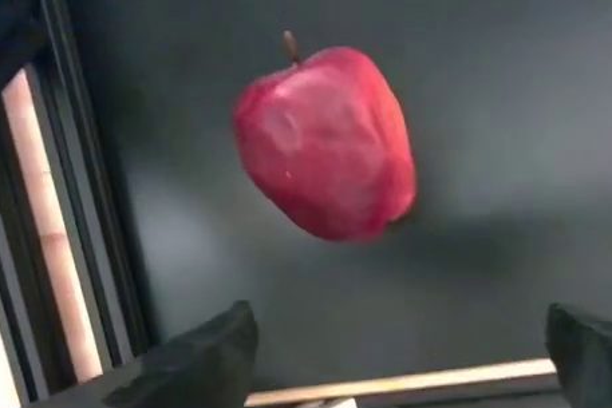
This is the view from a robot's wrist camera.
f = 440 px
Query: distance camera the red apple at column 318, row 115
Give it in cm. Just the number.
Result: 16.1
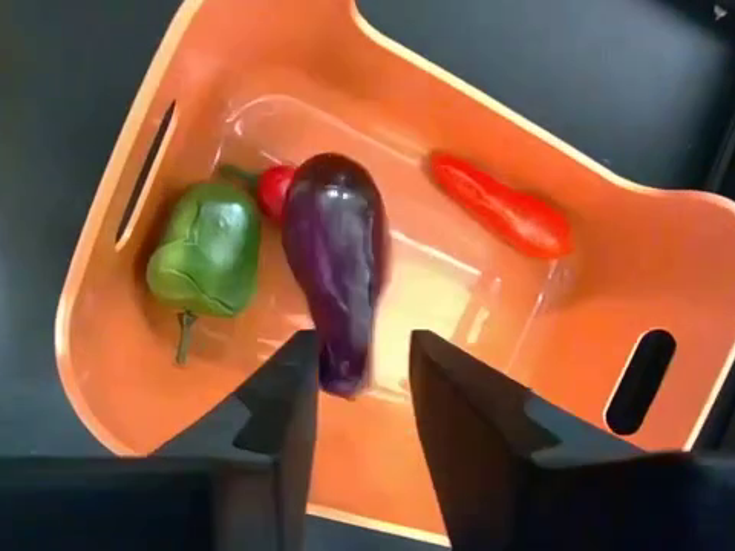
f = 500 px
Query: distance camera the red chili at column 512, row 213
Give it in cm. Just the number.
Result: 15.9
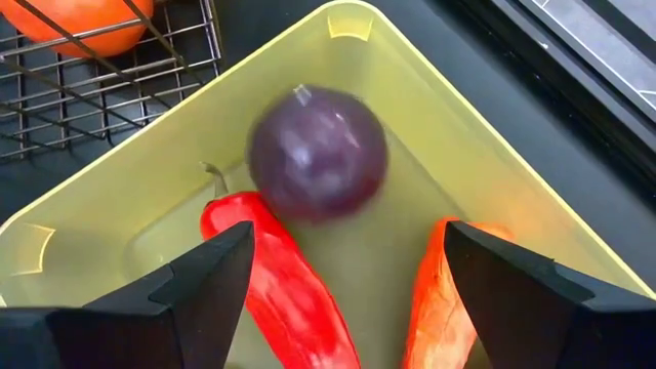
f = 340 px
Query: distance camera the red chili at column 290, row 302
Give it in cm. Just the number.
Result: 14.9
